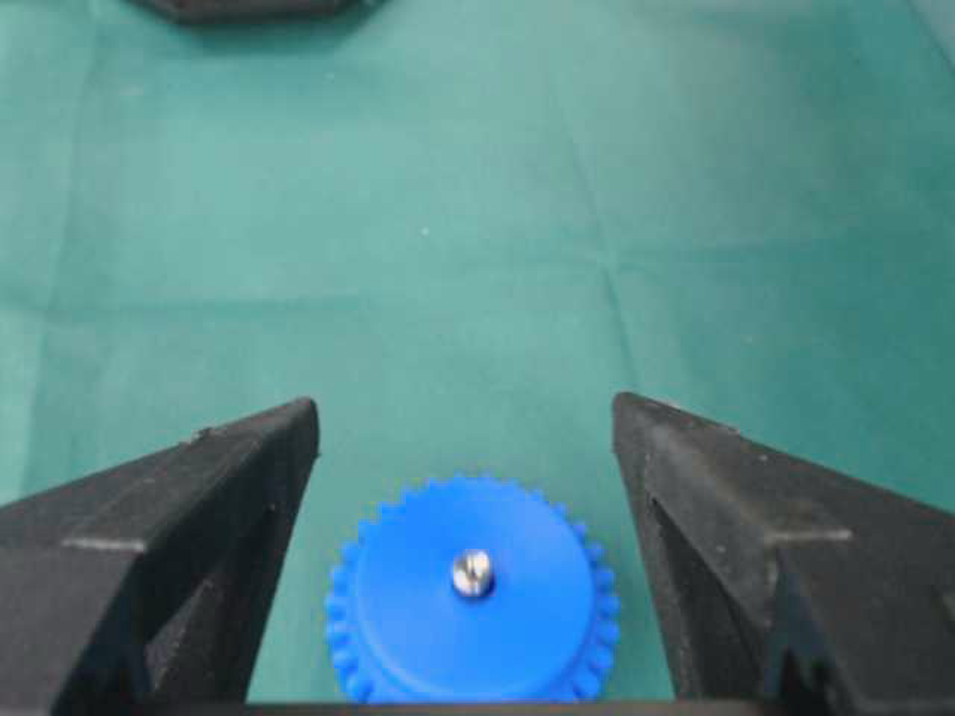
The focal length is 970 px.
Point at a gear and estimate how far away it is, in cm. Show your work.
Position in the image: (412, 630)
Opposite edges: (332, 588), (612, 588)
Span in the image = 612 - 332 = 280 px
True span: about 8.5 cm
Depth = focal length * true span / span in the image = 970 * 8.5 / 280 = 29.4 cm
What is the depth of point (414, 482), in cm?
35.6
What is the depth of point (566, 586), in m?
0.28
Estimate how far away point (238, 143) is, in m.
0.45
